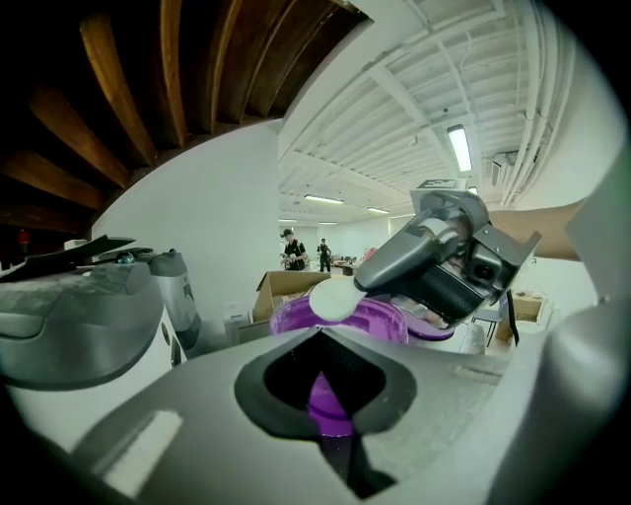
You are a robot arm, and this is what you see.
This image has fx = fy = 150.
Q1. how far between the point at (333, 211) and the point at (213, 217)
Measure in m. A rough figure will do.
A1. ~4.33 m

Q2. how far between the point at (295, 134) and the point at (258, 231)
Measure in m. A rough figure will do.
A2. ~1.15 m

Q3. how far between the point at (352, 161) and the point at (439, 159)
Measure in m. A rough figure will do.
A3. ~1.54 m

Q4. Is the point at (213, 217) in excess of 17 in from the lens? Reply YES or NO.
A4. YES

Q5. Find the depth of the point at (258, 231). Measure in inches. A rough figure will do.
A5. ~51 in

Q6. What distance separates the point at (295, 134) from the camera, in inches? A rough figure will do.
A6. ~54 in

